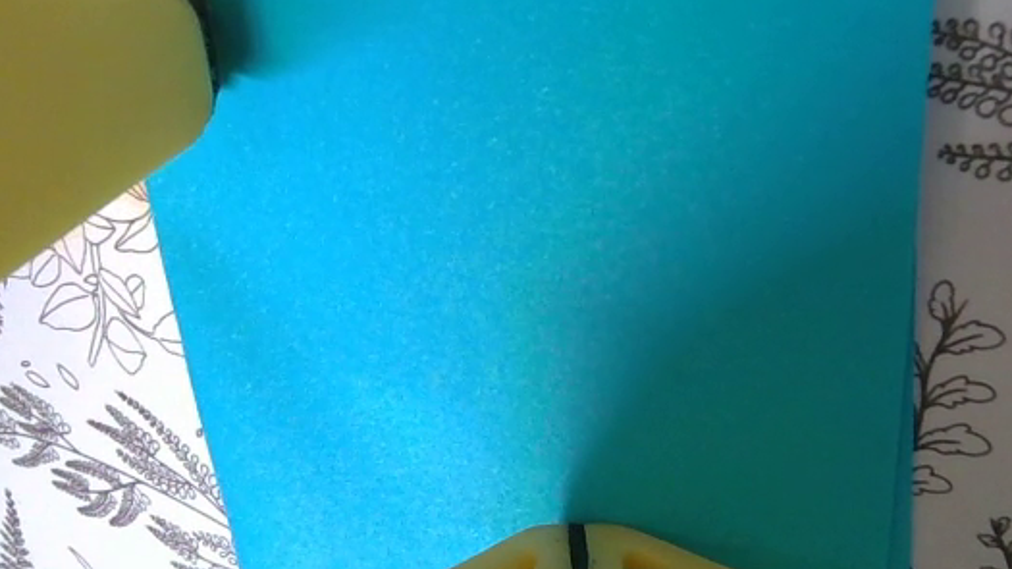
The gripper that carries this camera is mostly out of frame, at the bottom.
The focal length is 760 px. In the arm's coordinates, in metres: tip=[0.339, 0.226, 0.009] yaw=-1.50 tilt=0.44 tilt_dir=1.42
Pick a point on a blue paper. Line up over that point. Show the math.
Blue paper: at (538, 211)
Spot straight below the gripper: (583, 561)
Gap right in the picture ≈ -0.003 m
Gap up in the picture ≈ 0.045 m
Picture right, in the arm's axes = (cos(yaw), sin(yaw)) = (cos(-1.50), sin(-1.50)) = (0.071, -0.997)
Picture up, in the arm's axes = (-sin(yaw), cos(yaw)) = (0.997, 0.071)
Move = gap right × picture right + gap up × picture up = -0.003 × (0.071, -0.997) + 0.045 × (0.997, 0.071) = (0.045, 0.006) m
Goal = tip + move = (0.339, 0.226) + (0.045, 0.006) = (0.384, 0.232) m
Distance to move = √(0.045² + 0.006²) = 0.045 m
Lined up before the move (within 0.02 m)? 0.045 ≥ 0.02, so no
